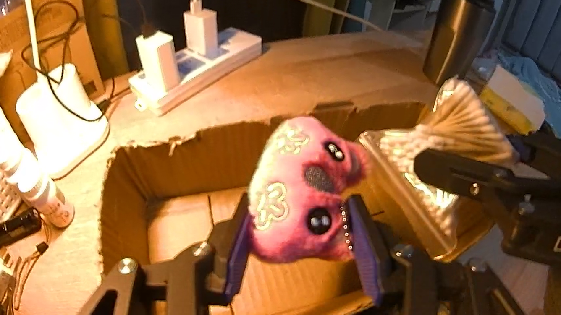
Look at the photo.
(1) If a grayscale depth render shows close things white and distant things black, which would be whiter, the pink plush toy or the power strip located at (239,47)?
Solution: the pink plush toy
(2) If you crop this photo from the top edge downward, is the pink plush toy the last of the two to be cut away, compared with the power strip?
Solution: yes
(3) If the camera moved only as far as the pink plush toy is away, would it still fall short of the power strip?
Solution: yes
